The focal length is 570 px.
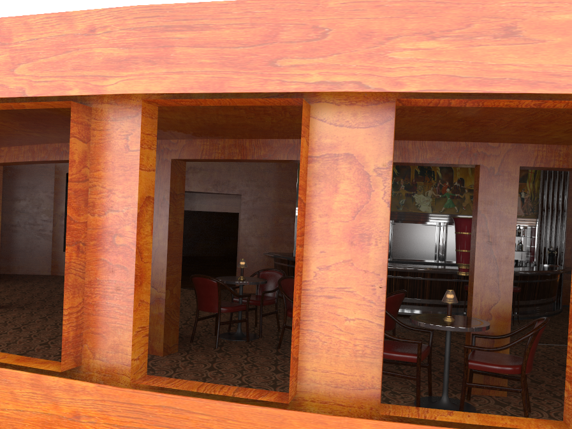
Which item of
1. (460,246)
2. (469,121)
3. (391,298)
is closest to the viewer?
(469,121)

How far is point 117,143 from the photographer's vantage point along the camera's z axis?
10.2 ft

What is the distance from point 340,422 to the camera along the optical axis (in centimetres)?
252

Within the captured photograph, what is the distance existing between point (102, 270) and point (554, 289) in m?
12.3

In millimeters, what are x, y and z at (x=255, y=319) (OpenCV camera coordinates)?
(-414, 1416, 7625)

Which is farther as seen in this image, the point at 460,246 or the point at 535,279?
the point at 535,279

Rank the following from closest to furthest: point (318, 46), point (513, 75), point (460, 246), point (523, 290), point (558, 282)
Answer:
point (513, 75), point (318, 46), point (460, 246), point (523, 290), point (558, 282)

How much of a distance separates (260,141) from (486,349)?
2785 millimetres

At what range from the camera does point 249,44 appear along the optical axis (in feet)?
8.77

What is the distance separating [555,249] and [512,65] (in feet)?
43.6

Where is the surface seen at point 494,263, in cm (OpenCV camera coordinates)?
(185, 44, 496)

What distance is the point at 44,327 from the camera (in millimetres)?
7036

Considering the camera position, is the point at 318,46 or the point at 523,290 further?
the point at 523,290

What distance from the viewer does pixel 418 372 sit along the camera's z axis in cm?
443

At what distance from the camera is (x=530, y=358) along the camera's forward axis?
13.9 feet

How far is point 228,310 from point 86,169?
3.59m

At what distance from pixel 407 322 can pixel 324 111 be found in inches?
343

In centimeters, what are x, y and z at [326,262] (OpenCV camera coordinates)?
(20, 24, 278)

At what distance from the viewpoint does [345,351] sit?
2744 mm

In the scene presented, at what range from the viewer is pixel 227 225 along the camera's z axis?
27.6 metres

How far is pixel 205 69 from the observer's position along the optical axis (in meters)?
2.73

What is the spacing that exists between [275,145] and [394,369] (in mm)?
2574

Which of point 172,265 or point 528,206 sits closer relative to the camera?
point 172,265
